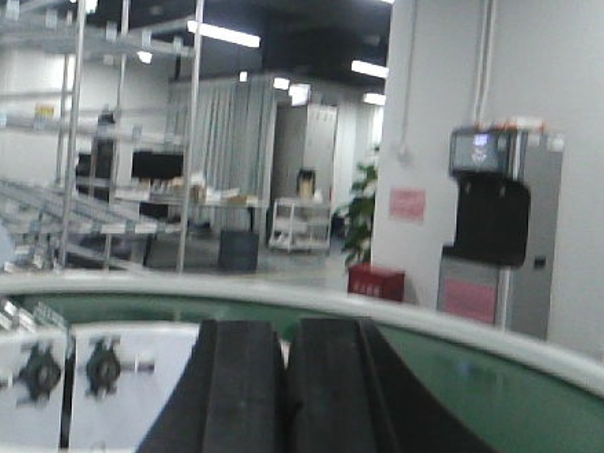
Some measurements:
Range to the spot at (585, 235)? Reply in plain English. Around 3.155 m.
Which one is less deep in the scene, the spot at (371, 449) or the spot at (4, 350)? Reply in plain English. Pretty sure it's the spot at (371, 449).
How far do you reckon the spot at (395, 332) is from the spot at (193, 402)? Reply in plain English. ~1.448 m
